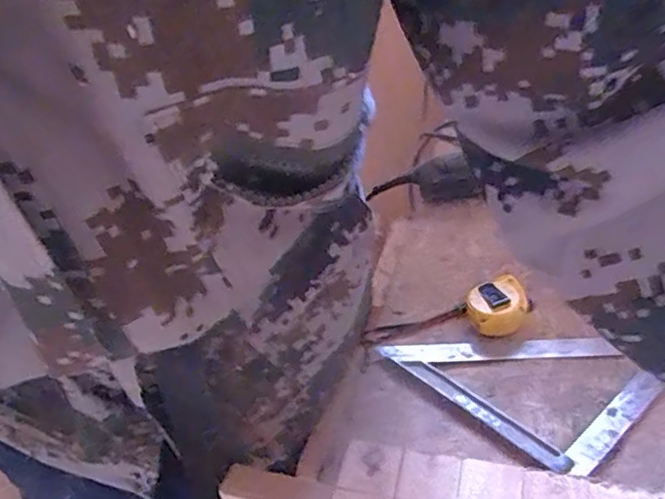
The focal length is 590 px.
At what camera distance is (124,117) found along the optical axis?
0.580 ft

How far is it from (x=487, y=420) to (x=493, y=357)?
75 millimetres

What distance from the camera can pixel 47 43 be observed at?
15.8cm

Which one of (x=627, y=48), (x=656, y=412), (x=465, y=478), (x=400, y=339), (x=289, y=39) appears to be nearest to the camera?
(x=289, y=39)

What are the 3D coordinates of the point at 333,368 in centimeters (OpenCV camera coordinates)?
(0.1, 10.6, 52.3)

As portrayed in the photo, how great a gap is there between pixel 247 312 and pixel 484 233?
1.337 ft

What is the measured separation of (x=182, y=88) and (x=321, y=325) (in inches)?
13.31

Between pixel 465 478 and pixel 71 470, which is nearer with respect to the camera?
pixel 465 478

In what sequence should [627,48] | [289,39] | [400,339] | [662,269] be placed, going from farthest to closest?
[400,339]
[662,269]
[627,48]
[289,39]

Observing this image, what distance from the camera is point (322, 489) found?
0.47 m

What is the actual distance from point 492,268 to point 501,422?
0.680ft

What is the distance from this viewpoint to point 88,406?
0.38m

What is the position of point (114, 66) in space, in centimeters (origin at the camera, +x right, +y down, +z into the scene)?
(-6.0, -5.1, 16.3)

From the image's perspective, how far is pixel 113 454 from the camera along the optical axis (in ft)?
1.57

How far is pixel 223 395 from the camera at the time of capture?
46.1 cm

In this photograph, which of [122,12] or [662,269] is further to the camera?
[662,269]

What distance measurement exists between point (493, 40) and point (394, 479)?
289 millimetres

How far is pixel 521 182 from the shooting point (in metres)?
0.27

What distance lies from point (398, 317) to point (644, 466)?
0.845 ft

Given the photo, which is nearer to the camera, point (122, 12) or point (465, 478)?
point (122, 12)

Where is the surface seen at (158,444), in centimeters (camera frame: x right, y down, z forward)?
(-13.6, 15.2, 45.5)

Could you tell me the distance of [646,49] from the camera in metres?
0.21

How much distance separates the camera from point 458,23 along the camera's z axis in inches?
8.87
